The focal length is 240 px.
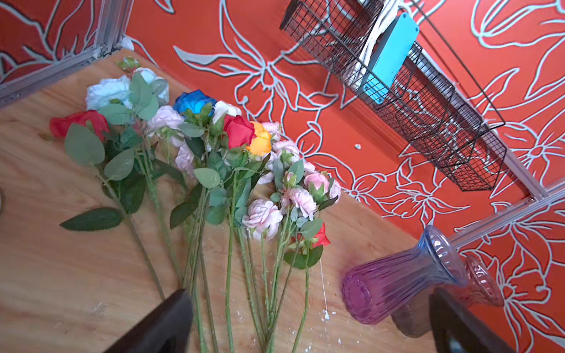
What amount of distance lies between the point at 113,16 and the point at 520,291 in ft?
4.041

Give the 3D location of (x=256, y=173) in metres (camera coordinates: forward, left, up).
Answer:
(0.440, 0.044, 0.007)

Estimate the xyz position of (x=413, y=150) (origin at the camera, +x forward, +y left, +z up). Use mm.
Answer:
(664, -385, 72)

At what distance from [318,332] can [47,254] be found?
38.8cm

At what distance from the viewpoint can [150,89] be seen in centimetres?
41.7

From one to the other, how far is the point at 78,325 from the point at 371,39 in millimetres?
527

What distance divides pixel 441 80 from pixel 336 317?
52.5cm

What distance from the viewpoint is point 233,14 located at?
489 millimetres

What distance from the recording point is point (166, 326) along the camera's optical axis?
0.293 ft

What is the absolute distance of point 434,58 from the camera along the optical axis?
0.488 metres

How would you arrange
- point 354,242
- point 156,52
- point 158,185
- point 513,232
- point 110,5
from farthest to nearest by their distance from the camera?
point 513,232 > point 354,242 > point 156,52 > point 110,5 > point 158,185

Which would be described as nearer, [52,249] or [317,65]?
[52,249]

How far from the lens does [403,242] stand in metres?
0.784

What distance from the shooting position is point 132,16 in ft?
1.665

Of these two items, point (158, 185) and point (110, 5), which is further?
point (110, 5)

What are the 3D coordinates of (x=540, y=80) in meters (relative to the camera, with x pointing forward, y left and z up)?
(0.490, -0.605, 0.210)

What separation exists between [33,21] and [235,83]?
0.320 m

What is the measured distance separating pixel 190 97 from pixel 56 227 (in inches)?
10.50

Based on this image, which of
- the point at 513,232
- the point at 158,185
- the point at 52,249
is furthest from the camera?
the point at 513,232

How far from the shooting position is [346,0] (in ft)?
1.464

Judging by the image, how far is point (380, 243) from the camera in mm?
693

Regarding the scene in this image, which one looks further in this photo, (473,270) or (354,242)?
(354,242)

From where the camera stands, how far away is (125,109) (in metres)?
0.402
